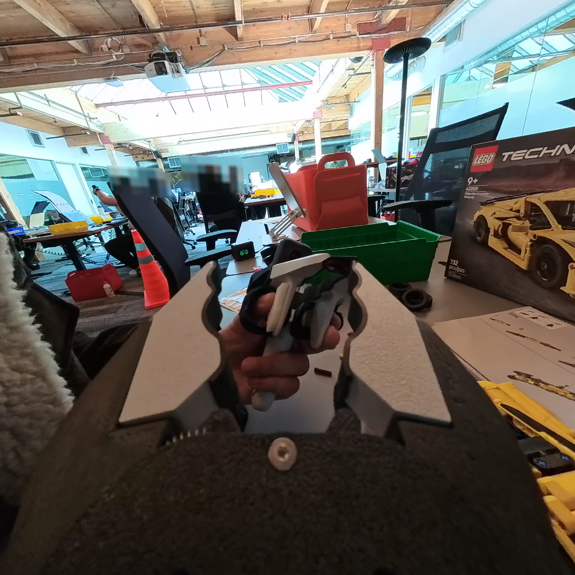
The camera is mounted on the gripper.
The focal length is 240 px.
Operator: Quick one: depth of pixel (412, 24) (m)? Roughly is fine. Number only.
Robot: 4.19
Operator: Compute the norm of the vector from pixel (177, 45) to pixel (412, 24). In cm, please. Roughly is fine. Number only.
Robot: 400
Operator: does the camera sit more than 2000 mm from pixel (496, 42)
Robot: yes
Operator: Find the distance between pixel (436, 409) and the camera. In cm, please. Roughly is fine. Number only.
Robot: 6
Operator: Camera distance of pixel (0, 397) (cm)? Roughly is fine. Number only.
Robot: 13
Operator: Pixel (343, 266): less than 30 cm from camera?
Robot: yes
